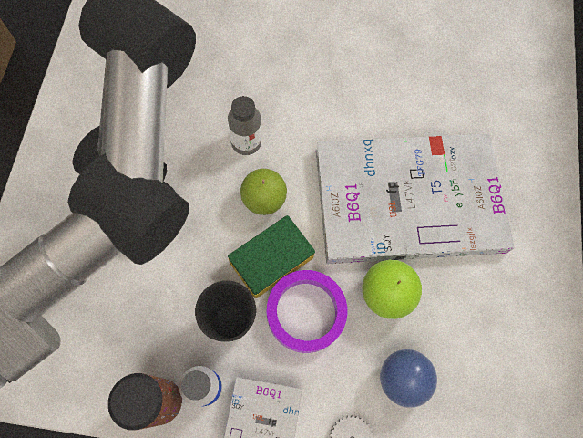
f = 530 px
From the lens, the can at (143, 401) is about 51.6 centimetres away.
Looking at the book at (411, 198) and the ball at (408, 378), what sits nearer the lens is the ball.
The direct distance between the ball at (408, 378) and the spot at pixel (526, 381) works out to 17.9 centimetres.
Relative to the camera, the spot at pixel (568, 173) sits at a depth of 76.6 centimetres.
